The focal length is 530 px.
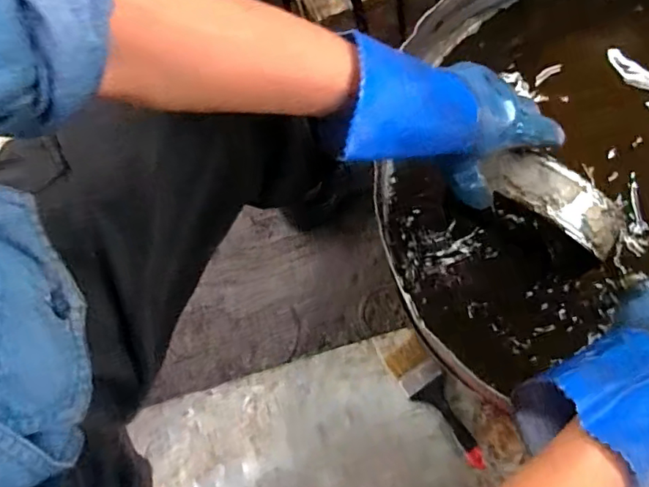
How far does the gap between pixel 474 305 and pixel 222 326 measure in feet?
1.640

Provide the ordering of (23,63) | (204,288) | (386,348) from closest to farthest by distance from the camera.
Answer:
(23,63)
(386,348)
(204,288)

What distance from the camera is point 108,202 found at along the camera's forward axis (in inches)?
17.87

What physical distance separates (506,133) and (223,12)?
0.827 feet

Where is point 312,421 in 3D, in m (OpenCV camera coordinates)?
(-0.010, 0.272, 0.857)

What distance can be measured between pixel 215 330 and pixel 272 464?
0.233 m

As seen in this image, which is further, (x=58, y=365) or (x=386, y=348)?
(x=386, y=348)

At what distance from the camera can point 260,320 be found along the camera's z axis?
935 mm

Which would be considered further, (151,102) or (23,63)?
(151,102)

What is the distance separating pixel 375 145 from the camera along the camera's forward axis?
0.391 m

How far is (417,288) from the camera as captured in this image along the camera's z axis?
59.1 centimetres

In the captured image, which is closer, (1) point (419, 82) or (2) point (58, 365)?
(2) point (58, 365)

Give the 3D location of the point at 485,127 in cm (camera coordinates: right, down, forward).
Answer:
(14.0, -10.1, 44.0)

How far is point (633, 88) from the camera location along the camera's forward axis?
1.936 ft

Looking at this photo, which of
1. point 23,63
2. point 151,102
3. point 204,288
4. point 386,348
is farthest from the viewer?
point 204,288

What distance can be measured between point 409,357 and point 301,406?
185 mm

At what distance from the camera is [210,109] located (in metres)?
0.395

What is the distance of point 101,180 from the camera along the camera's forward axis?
0.449 m

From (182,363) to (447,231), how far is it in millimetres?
539

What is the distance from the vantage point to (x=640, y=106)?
1.914 feet

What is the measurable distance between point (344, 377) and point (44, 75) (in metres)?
0.662

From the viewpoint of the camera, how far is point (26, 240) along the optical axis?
32.2 centimetres

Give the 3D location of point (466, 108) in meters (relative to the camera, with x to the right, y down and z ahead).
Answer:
(0.121, -0.114, 0.430)
